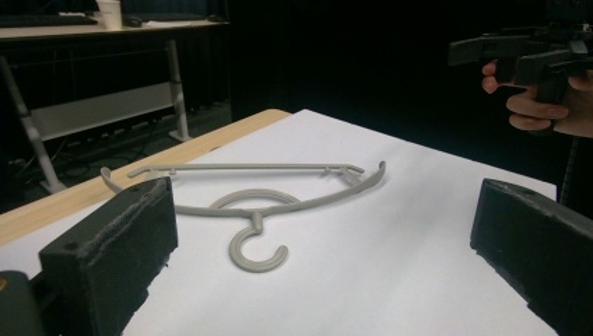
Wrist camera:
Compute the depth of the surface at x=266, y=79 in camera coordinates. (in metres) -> approx. 1.61 m
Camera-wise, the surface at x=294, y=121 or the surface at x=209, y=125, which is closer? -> the surface at x=294, y=121
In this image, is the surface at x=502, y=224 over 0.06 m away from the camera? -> yes
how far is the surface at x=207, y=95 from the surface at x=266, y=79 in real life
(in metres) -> approx. 1.28 m
